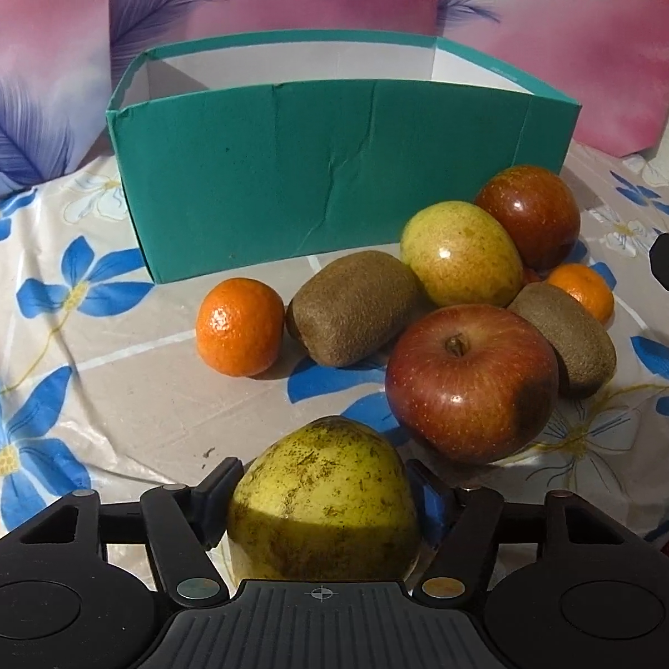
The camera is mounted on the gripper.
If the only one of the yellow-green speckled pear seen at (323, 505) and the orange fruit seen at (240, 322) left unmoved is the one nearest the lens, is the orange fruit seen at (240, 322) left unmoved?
no
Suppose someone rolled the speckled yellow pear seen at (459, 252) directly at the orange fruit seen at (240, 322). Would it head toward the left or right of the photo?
left
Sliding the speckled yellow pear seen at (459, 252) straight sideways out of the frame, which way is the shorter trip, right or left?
right
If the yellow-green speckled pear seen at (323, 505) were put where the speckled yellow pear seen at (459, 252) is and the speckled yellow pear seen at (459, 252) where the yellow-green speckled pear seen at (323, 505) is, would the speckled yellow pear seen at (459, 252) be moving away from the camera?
no
